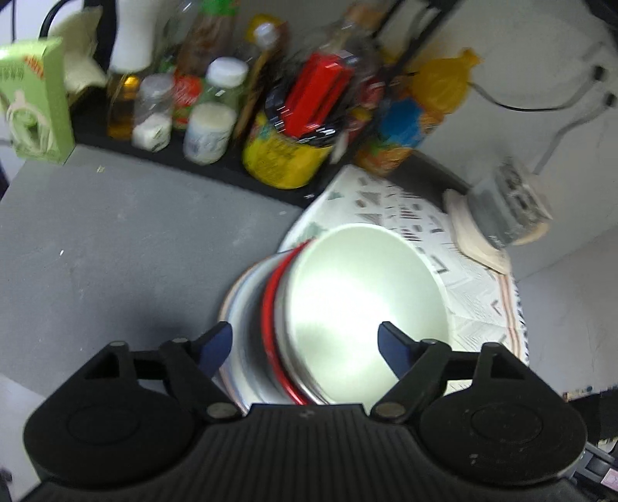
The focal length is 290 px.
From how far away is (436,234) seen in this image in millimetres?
485

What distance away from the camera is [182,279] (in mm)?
273

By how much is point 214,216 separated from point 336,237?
17.3 centimetres

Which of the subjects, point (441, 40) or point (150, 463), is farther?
point (441, 40)

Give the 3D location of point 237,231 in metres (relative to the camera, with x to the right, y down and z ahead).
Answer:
(-0.079, -0.031, 0.326)

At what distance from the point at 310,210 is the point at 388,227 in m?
0.16

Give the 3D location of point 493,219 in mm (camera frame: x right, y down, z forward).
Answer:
(351, -72, 454)

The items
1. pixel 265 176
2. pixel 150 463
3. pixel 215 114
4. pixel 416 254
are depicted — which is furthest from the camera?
pixel 265 176

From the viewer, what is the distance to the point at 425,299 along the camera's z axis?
0.24 meters

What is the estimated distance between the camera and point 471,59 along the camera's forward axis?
0.921 feet

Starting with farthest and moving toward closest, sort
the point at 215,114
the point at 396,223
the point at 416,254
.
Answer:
the point at 396,223 > the point at 215,114 > the point at 416,254

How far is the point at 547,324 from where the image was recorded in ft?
2.77

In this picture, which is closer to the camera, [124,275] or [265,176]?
[124,275]

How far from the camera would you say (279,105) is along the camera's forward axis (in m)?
0.27

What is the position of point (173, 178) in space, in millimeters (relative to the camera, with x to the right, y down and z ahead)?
(-161, -96, 315)

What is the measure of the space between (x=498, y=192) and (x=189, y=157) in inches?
20.08

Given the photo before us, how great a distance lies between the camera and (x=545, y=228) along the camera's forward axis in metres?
0.47

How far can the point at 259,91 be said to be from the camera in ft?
0.95

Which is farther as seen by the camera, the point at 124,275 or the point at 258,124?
the point at 258,124

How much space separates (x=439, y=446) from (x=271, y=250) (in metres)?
0.30

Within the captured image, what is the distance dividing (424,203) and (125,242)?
19.25 inches

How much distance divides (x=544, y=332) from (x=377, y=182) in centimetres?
103.3

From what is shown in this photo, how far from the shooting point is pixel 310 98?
24.3 centimetres
